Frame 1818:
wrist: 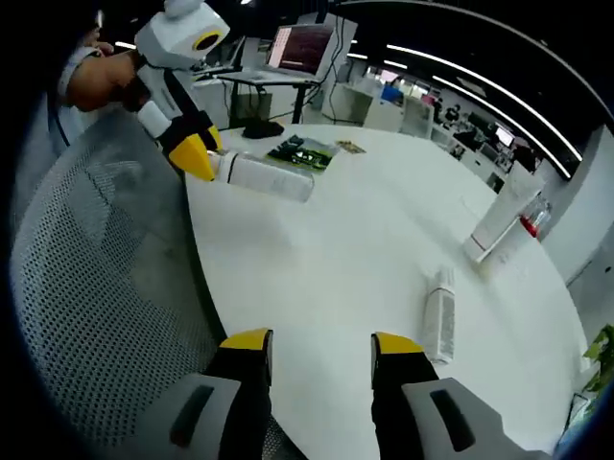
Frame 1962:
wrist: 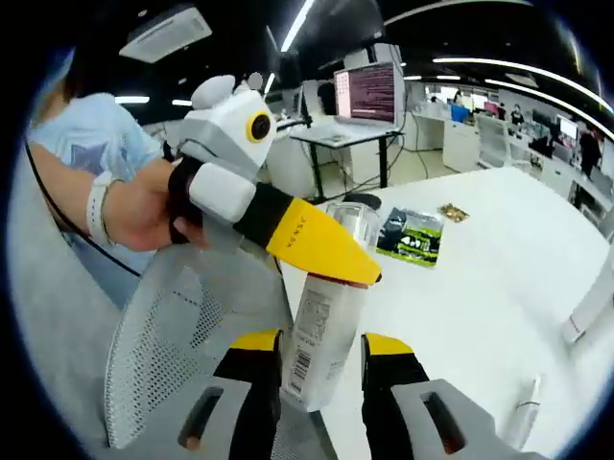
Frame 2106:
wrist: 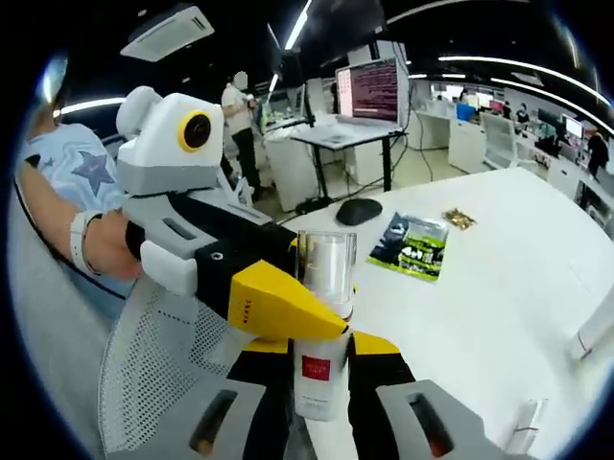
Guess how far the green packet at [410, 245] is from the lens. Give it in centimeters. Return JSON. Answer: {"result_cm": 31.4}
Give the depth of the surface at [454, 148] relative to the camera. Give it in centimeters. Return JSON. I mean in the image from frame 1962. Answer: {"result_cm": 201.6}
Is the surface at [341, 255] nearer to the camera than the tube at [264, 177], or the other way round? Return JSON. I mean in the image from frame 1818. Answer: {"result": "tube at [264, 177]"}
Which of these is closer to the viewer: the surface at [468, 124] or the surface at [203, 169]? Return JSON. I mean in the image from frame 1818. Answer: {"result": "surface at [203, 169]"}
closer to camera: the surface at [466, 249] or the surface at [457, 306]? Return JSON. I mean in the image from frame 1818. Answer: {"result": "surface at [457, 306]"}
